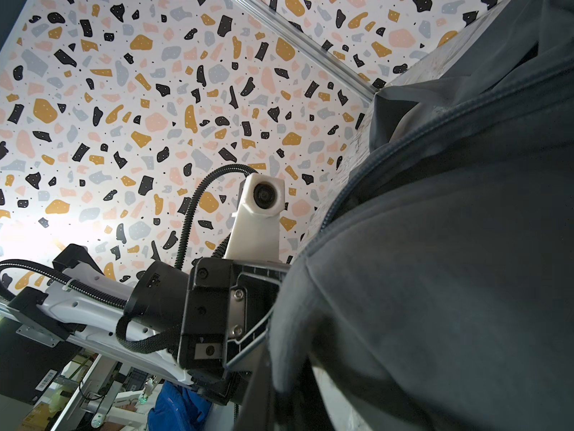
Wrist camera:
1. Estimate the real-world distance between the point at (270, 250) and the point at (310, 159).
24.6 inches
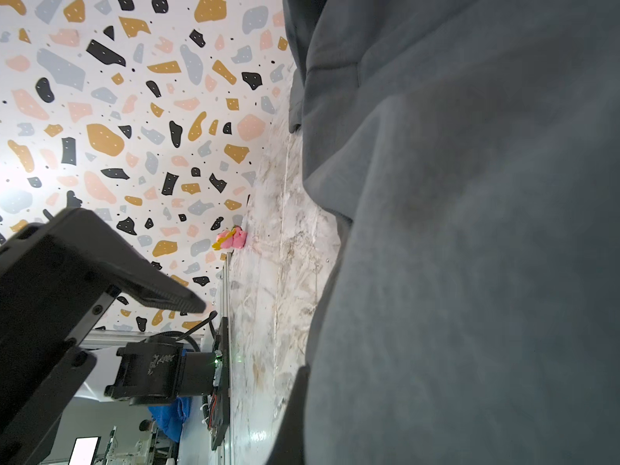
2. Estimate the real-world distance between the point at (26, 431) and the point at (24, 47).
24.6 inches
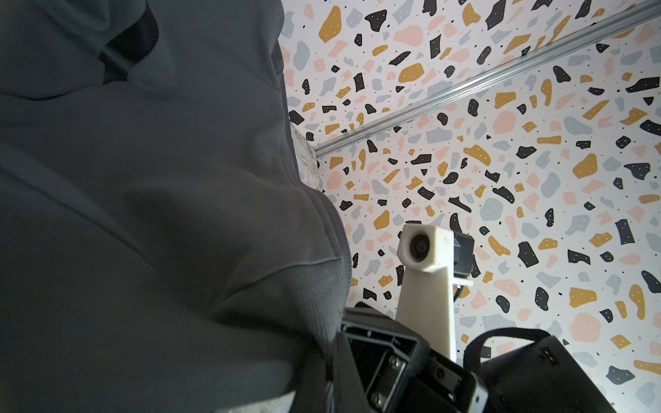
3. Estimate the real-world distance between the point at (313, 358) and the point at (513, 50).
32.6 inches
